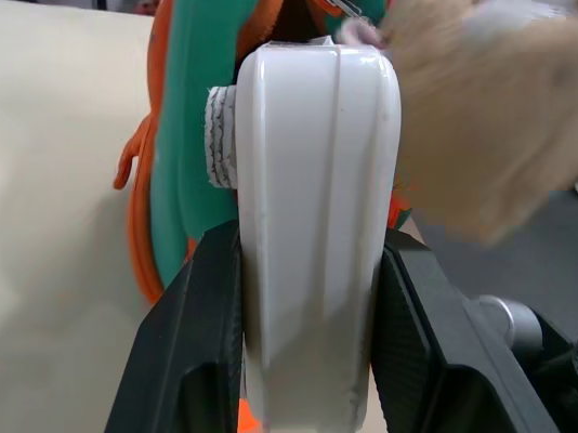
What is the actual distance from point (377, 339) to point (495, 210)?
0.170ft

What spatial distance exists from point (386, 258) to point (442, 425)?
0.026 meters

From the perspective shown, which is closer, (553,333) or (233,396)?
(233,396)

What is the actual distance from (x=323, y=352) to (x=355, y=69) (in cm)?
5.0

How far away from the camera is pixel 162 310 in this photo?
6.3cm

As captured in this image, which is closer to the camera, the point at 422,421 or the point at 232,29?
the point at 422,421

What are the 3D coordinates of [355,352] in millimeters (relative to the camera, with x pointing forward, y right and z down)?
(79, 12, 25)

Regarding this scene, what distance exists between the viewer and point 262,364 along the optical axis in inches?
3.16

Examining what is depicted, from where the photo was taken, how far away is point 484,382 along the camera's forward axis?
57mm

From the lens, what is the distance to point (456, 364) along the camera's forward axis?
0.190 ft

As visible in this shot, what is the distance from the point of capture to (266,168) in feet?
0.234

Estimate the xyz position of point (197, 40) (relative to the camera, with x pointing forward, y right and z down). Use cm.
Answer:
(9.8, -2.1, -4.1)

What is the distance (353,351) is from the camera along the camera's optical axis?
0.079 metres

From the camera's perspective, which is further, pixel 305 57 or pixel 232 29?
pixel 232 29

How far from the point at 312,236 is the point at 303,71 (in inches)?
1.08

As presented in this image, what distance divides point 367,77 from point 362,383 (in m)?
0.055

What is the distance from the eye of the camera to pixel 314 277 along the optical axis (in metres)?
0.075

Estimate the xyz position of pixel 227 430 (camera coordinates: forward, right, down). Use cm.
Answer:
(6.4, -0.9, 3.2)

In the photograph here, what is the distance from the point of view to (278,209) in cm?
7.2

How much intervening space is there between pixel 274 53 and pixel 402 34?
0.182ft

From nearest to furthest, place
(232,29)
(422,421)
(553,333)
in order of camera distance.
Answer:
(422,421) < (232,29) < (553,333)

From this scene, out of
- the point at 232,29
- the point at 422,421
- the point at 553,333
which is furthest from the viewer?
the point at 553,333

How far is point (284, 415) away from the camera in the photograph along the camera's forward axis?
8.5 cm
